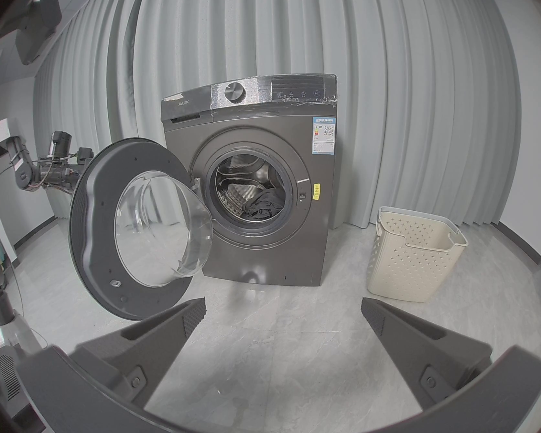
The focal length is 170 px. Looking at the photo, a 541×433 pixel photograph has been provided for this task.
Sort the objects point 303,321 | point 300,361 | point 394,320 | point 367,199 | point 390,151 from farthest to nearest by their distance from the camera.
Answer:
point 367,199 > point 390,151 > point 303,321 > point 300,361 > point 394,320

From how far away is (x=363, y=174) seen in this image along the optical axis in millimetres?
1024

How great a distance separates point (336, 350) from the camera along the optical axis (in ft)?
1.559

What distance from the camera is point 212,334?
1.858ft

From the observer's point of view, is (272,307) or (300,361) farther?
(272,307)

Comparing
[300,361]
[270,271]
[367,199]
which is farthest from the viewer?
[367,199]

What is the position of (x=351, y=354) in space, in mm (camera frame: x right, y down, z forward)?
(281, 492, 450)

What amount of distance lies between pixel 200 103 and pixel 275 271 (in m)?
0.702

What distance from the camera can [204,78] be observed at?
840 millimetres

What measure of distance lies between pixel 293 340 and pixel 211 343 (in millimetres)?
310

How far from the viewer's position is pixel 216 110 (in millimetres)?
454

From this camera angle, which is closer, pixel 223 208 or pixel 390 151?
pixel 223 208

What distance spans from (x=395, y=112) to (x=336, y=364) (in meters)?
1.337

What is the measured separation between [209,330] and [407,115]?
61.64 inches

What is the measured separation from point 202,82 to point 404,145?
1376 millimetres

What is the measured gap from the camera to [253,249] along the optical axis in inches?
27.08

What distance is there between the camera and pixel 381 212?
0.706m

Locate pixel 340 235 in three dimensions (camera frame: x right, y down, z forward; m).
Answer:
(0.491, 0.135, 1.118)

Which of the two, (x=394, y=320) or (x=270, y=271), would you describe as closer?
(x=394, y=320)

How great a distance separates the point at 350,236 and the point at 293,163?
0.826 metres

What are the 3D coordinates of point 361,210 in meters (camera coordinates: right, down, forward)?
(0.661, -0.042, 1.128)

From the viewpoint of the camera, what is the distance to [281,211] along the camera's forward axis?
644 millimetres

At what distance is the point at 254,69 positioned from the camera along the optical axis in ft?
2.694
